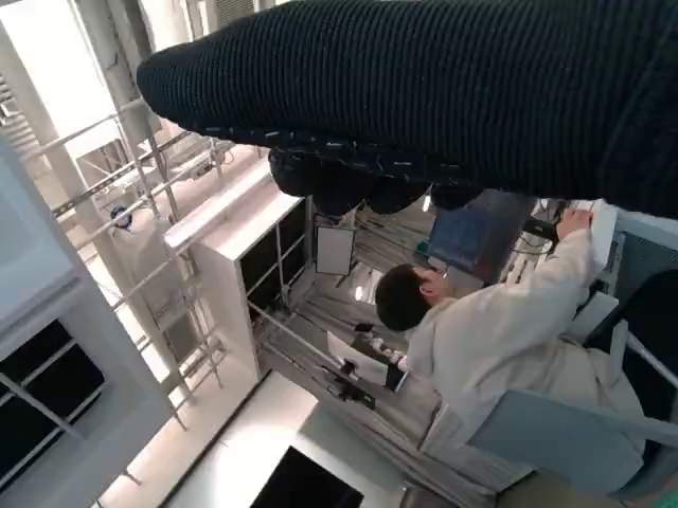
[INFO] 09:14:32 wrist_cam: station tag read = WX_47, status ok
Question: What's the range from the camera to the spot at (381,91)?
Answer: 6.7 centimetres.

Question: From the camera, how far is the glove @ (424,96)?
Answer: 6.4 centimetres.

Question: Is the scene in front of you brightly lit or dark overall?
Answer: Brightly lit

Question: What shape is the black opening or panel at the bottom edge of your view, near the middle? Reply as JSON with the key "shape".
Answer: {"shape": "rectangular"}

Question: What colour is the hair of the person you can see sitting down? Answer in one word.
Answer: Black

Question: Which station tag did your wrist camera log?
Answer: WX_47

